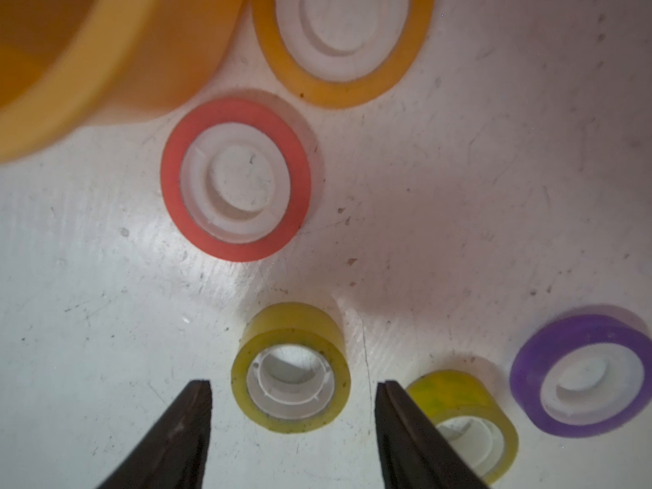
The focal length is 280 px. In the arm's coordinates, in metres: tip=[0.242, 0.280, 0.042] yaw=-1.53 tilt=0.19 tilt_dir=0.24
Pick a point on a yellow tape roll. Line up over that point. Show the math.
Yellow tape roll: pixel (293, 397)
Where the gripper would land: (306, 336)
Error right in the image ≈ -0.005 m
Error up in the image ≈ -0.023 m
Image right, in the arm's axes = (cos(yaw), sin(yaw)) = (cos(-1.53), sin(-1.53)) = (0.041, -0.999)
Image up, in the arm's axes = (-sin(yaw), cos(yaw)) = (0.999, 0.041)
Move = error right * image right + error up * image up = -0.005 * (0.041, -0.999) + (-0.023) * (0.999, 0.041) = (-0.023, 0.004) m
New position = tip + move = (0.242, 0.280) + (-0.023, 0.004) = (0.219, 0.284) m
Distance to move = sqrt((-0.023)^2 + 0.004^2) = 0.023 m
Lined up already (within 0.02 m)? 0.023 >= 0.02, so no
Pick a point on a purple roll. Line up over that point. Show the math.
Purple roll: pixel (586, 371)
Where the gripper would land: (306, 336)
Error right in the image ≈ 0.129 m
Error up in the image ≈ -0.013 m
Image right, in the arm's axes = (cos(yaw), sin(yaw)) = (cos(-1.53), sin(-1.53)) = (0.041, -0.999)
Image up, in the arm's axes = (-sin(yaw), cos(yaw)) = (0.999, 0.041)
Move = error right * image right + error up * image up = 0.129 * (0.041, -0.999) + (-0.013) * (0.999, 0.041) = (-0.008, -0.129) m
New position = tip + move = (0.242, 0.280) + (-0.008, -0.129) = (0.234, 0.151) m
Distance to move = sqrt((-0.008)^2 + (-0.129)^2) = 0.129 m
Lined up already (within 0.02 m)? 0.129 >= 0.02, so no
